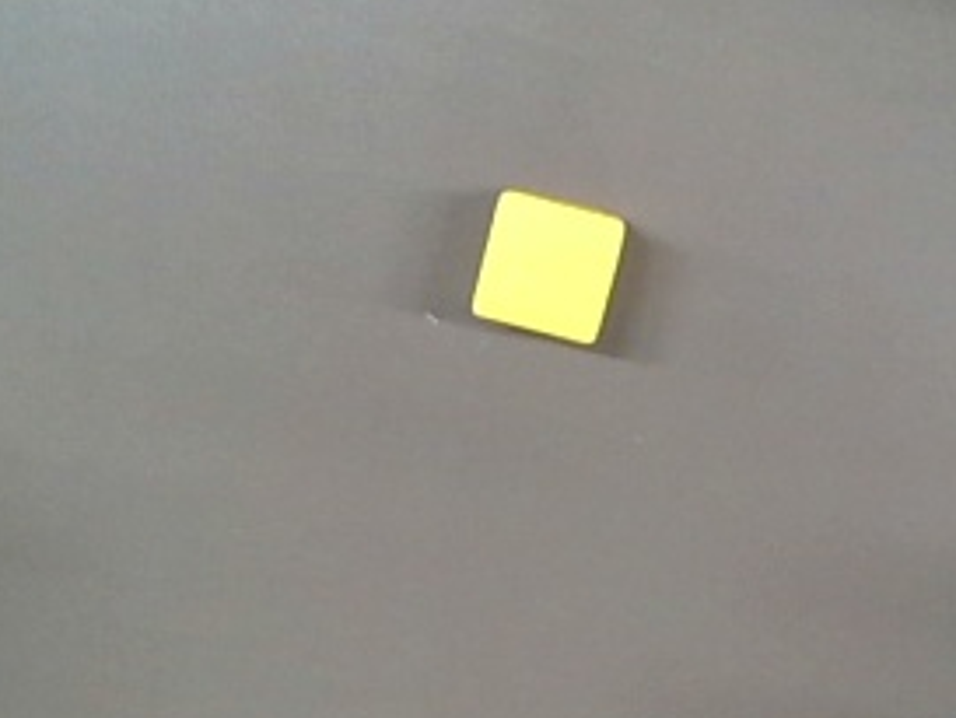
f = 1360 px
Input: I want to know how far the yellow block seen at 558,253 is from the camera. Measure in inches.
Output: 20.5 inches
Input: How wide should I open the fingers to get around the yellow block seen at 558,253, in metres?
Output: 0.048 metres
